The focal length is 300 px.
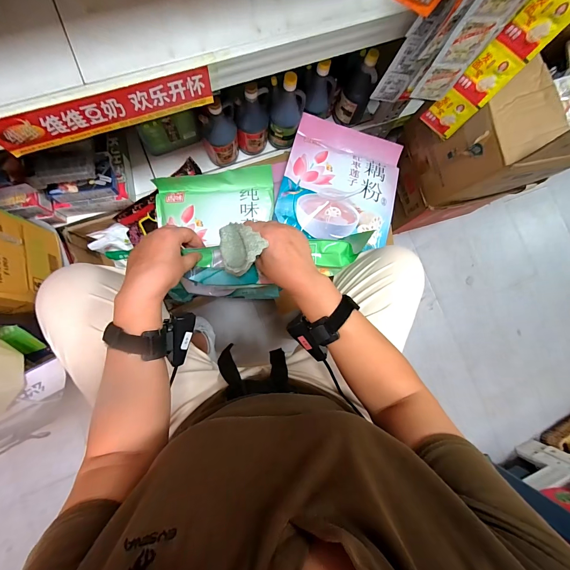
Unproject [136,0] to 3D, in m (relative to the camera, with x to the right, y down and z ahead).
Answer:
(-0.233, -0.446, 0.472)

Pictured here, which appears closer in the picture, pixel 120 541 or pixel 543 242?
pixel 120 541

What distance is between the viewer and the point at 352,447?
0.270 meters

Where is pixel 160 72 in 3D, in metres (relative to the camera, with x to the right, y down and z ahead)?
(-0.191, -0.326, 0.461)

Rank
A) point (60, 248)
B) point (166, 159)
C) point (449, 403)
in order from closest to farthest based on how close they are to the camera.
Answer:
point (60, 248) < point (166, 159) < point (449, 403)

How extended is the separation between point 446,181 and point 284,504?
2.401ft

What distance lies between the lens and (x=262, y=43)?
483 mm

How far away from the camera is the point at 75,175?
0.655 metres

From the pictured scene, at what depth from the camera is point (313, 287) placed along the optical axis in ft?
1.320

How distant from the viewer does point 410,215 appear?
863 millimetres

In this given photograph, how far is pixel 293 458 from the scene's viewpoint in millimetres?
257

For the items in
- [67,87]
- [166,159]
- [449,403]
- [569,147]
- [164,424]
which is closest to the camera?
[164,424]

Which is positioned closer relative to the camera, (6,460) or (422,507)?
(422,507)

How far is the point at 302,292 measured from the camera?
0.406 m

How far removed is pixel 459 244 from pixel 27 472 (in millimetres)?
1509

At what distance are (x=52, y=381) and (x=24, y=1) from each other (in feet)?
2.036

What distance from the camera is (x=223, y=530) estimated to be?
203 millimetres

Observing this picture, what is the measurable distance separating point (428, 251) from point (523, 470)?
725 millimetres

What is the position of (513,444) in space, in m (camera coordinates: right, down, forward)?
(0.741, 0.515, 0.975)

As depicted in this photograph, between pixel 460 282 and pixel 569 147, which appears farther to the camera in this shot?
pixel 460 282

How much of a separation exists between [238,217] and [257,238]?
0.339 m

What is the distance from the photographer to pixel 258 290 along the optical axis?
71.5cm

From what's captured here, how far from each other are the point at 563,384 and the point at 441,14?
1.166 meters
